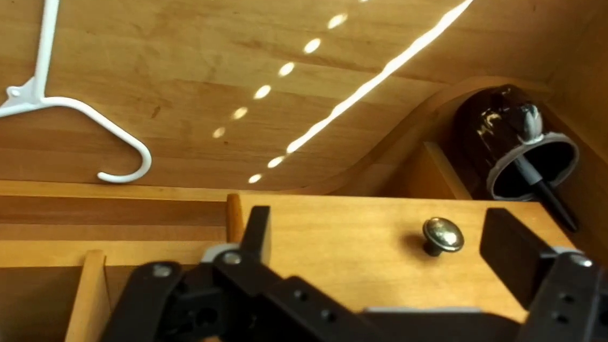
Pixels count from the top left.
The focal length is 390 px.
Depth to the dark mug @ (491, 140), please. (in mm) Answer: Roughly 333 mm.
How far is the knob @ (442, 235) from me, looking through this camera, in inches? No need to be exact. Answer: The knob @ (442, 235) sits about 8 in away.
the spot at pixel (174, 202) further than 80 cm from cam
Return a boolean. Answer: False
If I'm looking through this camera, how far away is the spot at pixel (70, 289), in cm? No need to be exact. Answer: Around 23 cm.
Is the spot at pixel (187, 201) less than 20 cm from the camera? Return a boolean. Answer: False
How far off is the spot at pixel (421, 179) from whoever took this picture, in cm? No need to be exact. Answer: Roughly 40 cm from the viewpoint.
